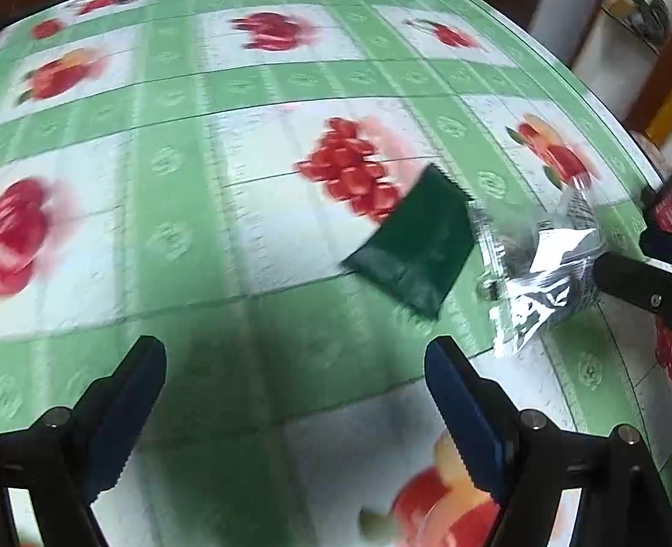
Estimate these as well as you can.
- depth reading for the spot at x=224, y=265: 17 centimetres
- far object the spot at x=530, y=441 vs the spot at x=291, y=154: The spot at x=291, y=154
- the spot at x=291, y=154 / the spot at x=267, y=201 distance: 4 centimetres
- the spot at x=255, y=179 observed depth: 20 centimetres
